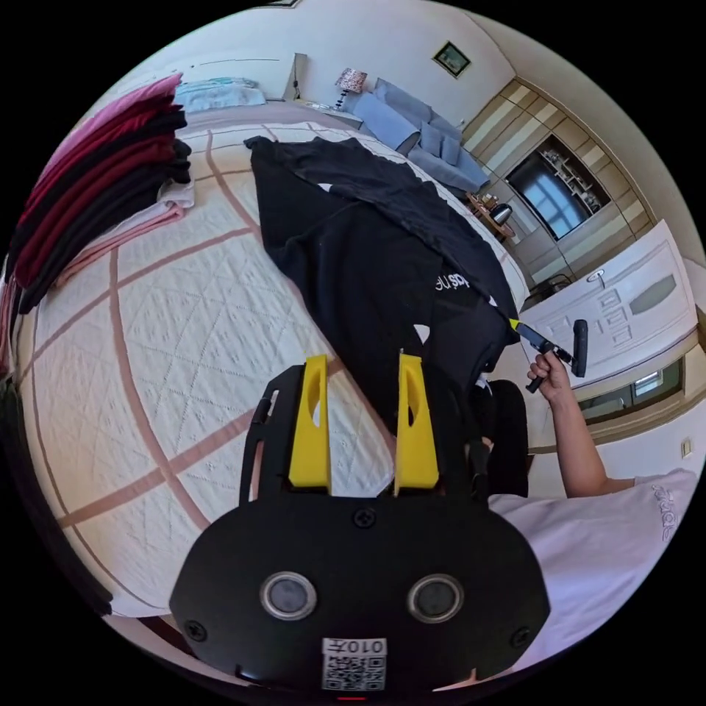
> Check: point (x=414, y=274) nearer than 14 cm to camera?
No
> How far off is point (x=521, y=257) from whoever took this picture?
The depth is 244 cm.
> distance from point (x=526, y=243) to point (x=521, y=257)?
Close to 25 cm.
